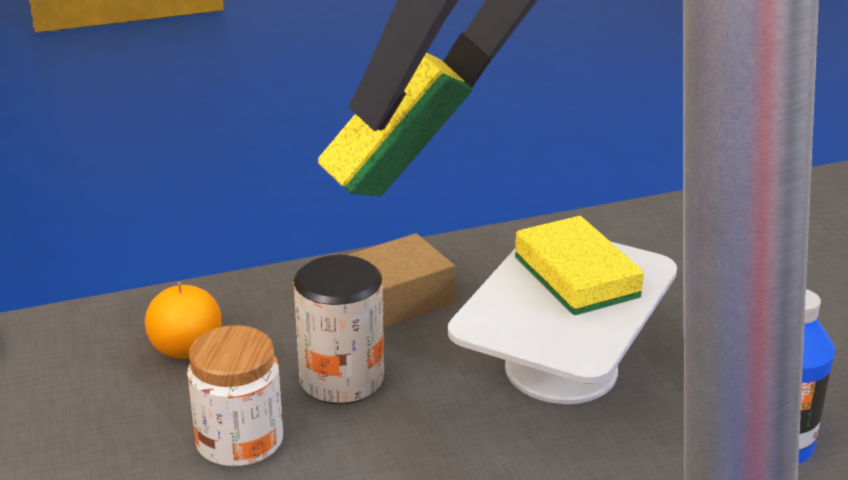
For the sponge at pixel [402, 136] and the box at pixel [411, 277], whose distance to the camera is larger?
box

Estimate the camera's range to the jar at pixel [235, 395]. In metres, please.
0.961

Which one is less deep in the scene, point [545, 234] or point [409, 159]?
point [409, 159]

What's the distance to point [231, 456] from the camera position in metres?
0.991

